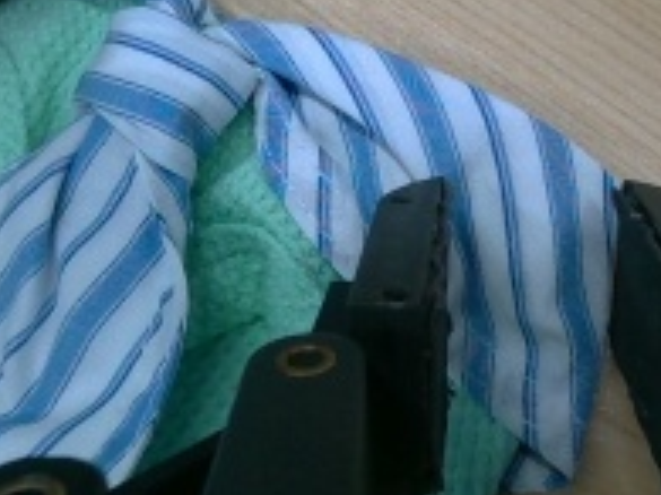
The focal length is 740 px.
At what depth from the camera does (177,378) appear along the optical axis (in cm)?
9.6

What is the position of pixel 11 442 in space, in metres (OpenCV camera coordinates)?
(-0.038, 0.023, 0.100)

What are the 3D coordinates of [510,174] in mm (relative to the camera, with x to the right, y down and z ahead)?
(22, -9, 88)

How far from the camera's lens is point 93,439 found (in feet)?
0.31

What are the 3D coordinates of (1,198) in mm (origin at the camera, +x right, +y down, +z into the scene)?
(-46, -7, 116)

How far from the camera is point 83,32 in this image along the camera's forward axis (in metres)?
0.12

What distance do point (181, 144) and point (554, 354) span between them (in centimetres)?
5.7

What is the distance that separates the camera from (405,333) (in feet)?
0.22

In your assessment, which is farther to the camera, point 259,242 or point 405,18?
point 405,18

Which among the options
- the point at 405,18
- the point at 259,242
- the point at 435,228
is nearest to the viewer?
the point at 435,228

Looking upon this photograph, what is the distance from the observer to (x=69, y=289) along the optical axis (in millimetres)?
108

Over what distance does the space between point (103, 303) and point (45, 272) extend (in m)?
0.01

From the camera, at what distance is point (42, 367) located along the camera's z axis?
0.11 metres

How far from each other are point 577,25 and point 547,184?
4.6 cm

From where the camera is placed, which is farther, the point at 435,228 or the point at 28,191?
the point at 28,191

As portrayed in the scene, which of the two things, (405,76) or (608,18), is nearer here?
(405,76)

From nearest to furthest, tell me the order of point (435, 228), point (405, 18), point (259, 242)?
1. point (435, 228)
2. point (259, 242)
3. point (405, 18)

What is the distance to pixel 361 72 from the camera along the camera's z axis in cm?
9.4

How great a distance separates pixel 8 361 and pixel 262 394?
0.191 ft

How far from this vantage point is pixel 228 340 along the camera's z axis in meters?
0.10

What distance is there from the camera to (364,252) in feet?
0.25

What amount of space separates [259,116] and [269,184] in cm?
1.1

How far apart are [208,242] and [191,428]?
0.03m
